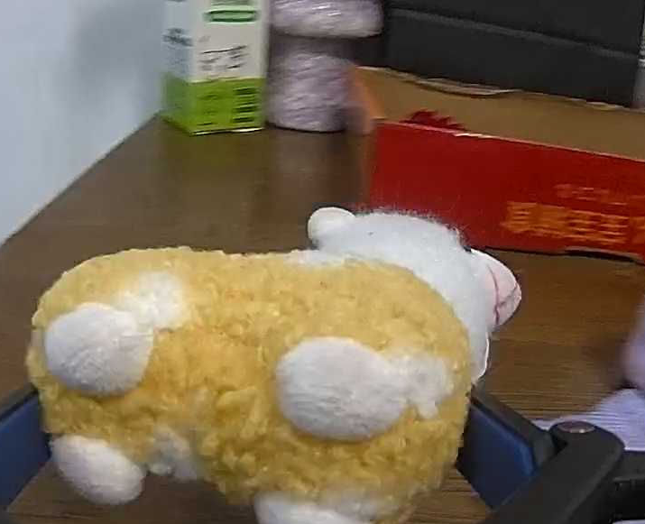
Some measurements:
Q1. From the camera, how far is the wooden table at (92,202), in millimetres?
A1. Its depth is about 414mm.

Q2. Need the farther of the spot at pixel (409,491) and the spot at pixel (461,305) from the camera.
A2. That's the spot at pixel (461,305).

Q3. In this picture, how far from the camera is the spot at pixel (41,491), in millimetres?
A3. The spot at pixel (41,491) sits about 190mm away.

Q4. What's the 3D distance the spot at pixel (461,305) to the spot at pixel (198,420), in millimetres?
A4. 68mm or so.

Q5. The spot at pixel (613,122) is how far from the camera, in millimetres?
A5. It's 599mm away.

Q6. Find the depth of the spot at pixel (535,118). I need it in millimetres.
A6. That's 600mm.

Q7. How far off is the spot at pixel (198,420) from whoever took this picture, in millimetres?
A7. That's 117mm.

Q8. The spot at pixel (334,463) is how far from the camera, in millimetres?
A8. Roughly 114mm from the viewpoint.

